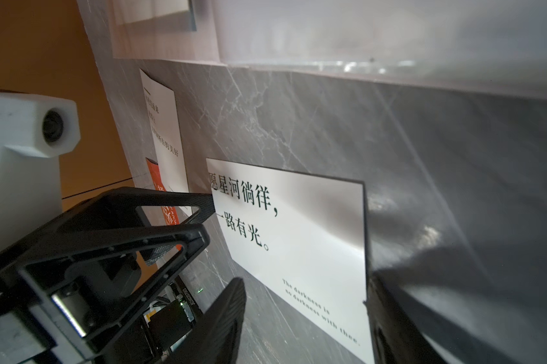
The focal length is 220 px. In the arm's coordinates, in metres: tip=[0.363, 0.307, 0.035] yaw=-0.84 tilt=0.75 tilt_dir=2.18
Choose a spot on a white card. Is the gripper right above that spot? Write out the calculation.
White card: at (305, 255)
Spot straight below the gripper: (334, 261)
Error right in the image ≈ -0.020 m
Error up in the image ≈ -0.009 m, after correcting for the viewing angle (in raw pixels, the point is above the landing spot)
Image right, in the arm's axes = (cos(yaw), sin(yaw)) = (cos(-0.84), sin(-0.84)) = (0.667, -0.745)
Image up, in the arm's axes = (-sin(yaw), cos(yaw)) = (0.745, 0.667)
Move = error right × image right + error up × image up = -0.020 × (0.667, -0.745) + (-0.009) × (0.745, 0.667) = (-0.020, 0.009) m
Target = tip + move = (0.363, 0.307) + (-0.020, 0.009) = (0.343, 0.316) m
Distance to move = √((-0.020)² + 0.009²) = 0.022 m
Lined up (within 0.02 m)? 0.022 ≥ 0.02, so no
